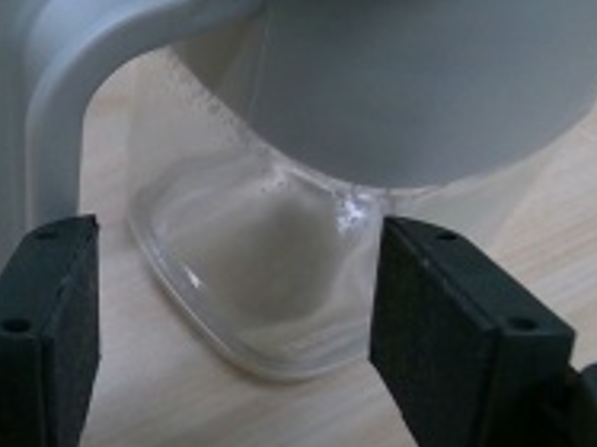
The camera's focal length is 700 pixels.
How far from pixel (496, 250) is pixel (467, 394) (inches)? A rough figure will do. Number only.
5

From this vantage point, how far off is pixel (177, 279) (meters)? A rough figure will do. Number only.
0.17

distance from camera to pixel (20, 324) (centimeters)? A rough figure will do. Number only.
7

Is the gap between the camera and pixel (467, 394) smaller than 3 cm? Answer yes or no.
No.

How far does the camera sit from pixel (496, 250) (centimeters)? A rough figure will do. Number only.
19

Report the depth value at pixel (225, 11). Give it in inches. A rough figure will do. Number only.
4

